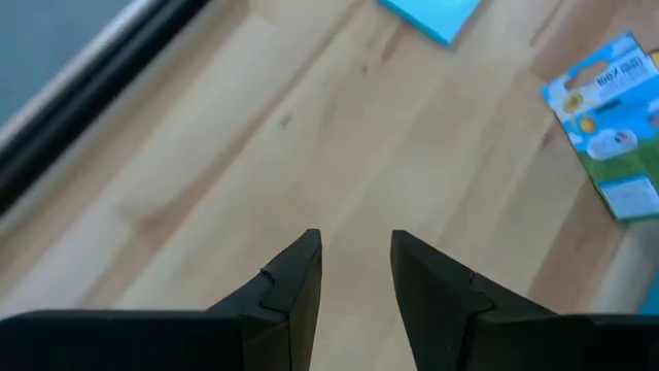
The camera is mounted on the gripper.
estimated 3D distance, the spot at column 217, row 274 to the spot at column 574, row 107 ... 29.0 centimeters
3D distance between the spot at column 226, row 251 and the spot at column 254, row 124 ... 9.5 centimeters
distance camera to the spot at column 574, row 107 ... 25.3 centimeters
the spot at column 580, row 187 behind the spot at column 217, row 274 (depth) ... 3.5 centimeters
measured depth of the spot at column 383, row 25 ... 27.4 centimeters
distance camera to the spot at column 307, row 74 ... 25.9 centimeters
